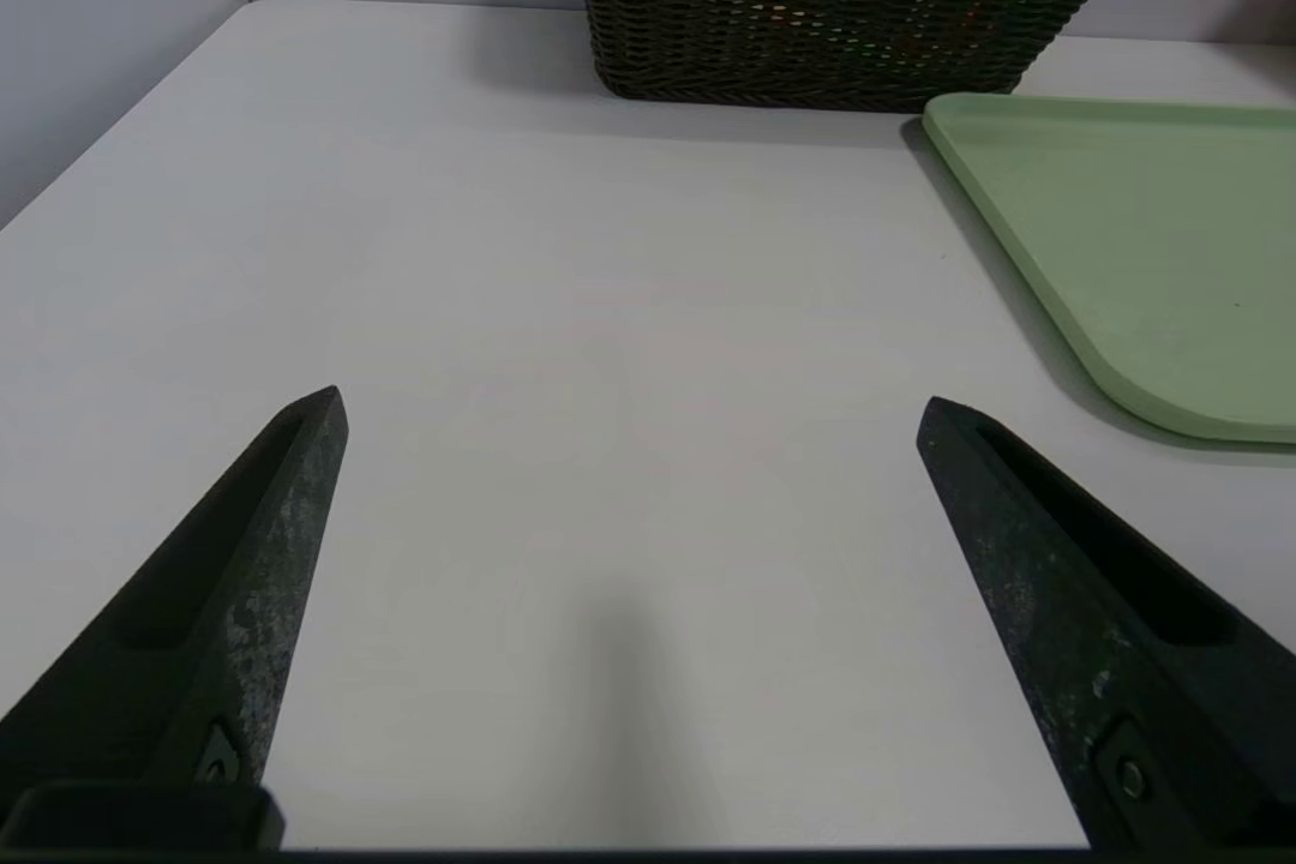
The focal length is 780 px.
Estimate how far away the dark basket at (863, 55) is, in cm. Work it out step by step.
True size: about 23.5 cm
Opposite edges: (594, 55), (1036, 55)
Apparent size = 1036 - 594 = 442 px
Depth = focal length * true size / apparent size = 780 * 23.5 / 442 = 41.5 cm
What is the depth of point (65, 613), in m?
0.19
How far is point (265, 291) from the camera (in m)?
0.29
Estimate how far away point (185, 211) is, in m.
0.34
